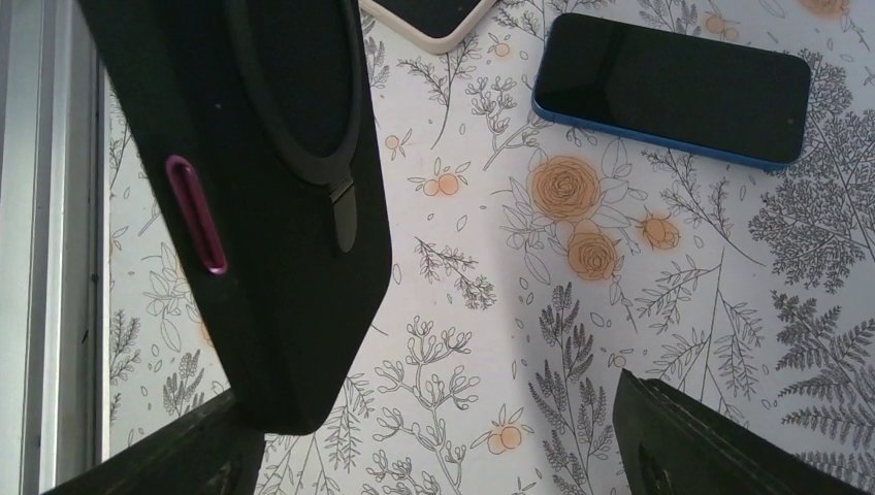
After a horizontal flip of this photo, the gripper would be on which side of the blue-edged phone at pixel (687, 93): right or left?
(A) right
(B) left
(A) right
Would shoving the black phone case at pixel (238, 74) rightward bring it closer to the middle of the picture?
(A) no
(B) yes
(B) yes
